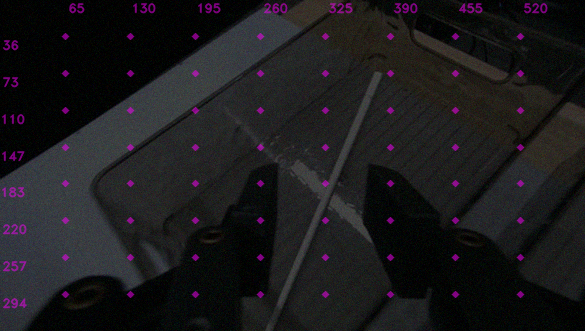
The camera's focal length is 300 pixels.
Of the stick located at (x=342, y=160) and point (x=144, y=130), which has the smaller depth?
stick located at (x=342, y=160)

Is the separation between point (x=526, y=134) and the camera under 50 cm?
yes

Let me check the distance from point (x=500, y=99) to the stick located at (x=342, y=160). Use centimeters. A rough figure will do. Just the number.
13

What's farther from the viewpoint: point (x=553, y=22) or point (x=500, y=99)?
point (x=553, y=22)

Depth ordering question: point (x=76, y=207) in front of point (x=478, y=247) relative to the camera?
no

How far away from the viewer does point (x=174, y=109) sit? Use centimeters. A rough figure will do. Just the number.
30

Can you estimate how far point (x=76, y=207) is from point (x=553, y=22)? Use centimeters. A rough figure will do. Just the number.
159

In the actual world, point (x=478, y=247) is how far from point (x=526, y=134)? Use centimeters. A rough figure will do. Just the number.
22

